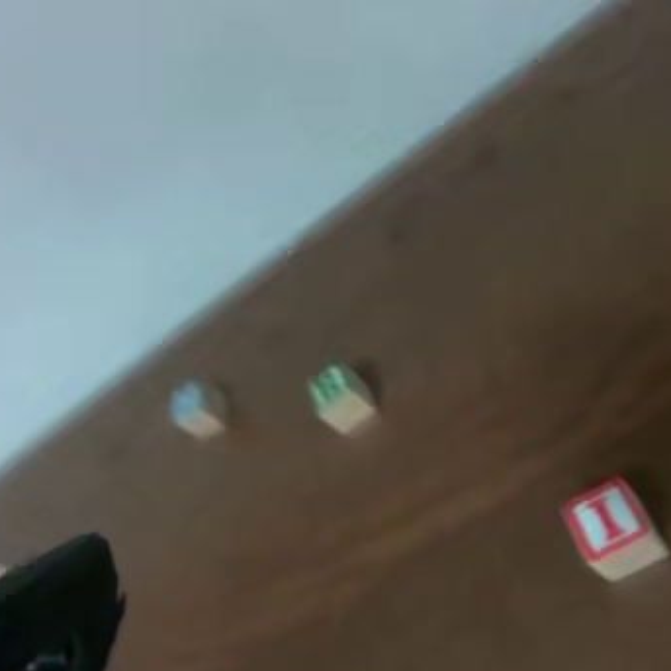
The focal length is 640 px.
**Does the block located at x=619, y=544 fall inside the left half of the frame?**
no

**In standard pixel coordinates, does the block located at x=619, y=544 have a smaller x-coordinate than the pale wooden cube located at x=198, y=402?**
no

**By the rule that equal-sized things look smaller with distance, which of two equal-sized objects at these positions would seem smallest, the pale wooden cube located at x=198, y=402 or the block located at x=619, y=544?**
the pale wooden cube

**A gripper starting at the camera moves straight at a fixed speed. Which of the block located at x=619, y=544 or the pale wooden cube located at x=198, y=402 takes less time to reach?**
the block

